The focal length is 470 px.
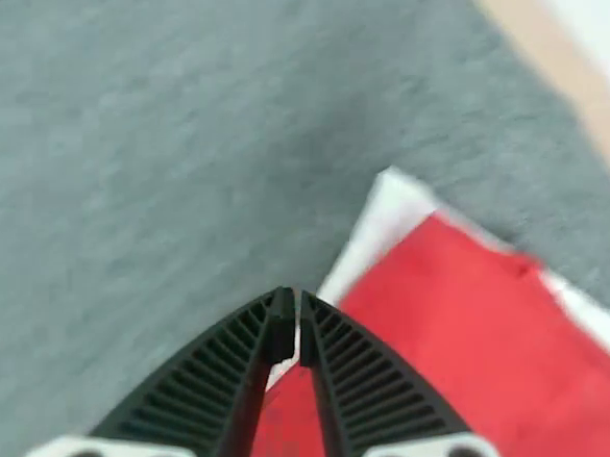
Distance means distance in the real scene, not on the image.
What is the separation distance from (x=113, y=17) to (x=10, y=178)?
10.0 centimetres

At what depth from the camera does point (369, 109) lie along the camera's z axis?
25.8 cm

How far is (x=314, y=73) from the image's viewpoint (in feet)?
0.852

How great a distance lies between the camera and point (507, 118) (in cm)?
26.6

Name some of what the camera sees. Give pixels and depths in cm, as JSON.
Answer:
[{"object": "white shirt", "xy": [384, 208], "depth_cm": 23.8}, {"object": "red shirt", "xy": [452, 329], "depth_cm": 20.0}]

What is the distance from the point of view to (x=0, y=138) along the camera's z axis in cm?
23.5

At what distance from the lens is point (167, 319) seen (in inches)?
8.78

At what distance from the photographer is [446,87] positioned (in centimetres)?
26.7

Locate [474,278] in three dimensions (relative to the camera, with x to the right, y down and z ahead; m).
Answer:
(0.075, 0.022, 0.206)

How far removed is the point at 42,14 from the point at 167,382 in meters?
0.241

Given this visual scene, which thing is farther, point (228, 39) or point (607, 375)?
point (228, 39)

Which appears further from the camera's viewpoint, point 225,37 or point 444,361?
point 225,37

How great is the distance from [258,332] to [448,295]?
0.113 metres

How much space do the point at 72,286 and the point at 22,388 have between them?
1.87 inches

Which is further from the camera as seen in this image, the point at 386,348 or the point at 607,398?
the point at 607,398

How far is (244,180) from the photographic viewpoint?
9.50 inches

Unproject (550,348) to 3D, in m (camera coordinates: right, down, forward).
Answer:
(0.108, 0.053, 0.203)

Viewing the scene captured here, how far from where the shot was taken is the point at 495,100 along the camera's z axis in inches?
10.55
